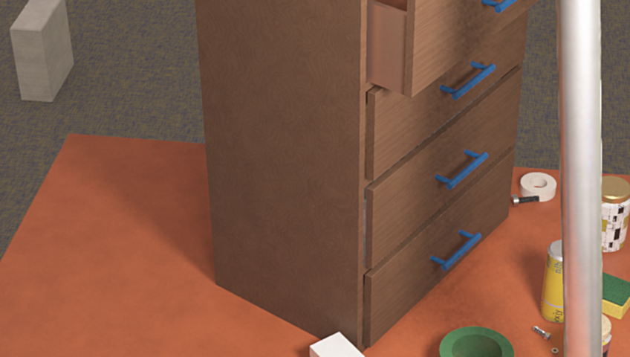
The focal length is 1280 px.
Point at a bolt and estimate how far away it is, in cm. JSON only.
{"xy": [522, 200], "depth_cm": 228.6}
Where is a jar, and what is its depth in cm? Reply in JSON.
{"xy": [614, 212], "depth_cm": 212.9}
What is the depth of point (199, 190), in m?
2.345
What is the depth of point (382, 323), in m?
1.985
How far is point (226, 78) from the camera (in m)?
1.857
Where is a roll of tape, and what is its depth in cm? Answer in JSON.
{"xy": [540, 181], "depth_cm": 233.7}
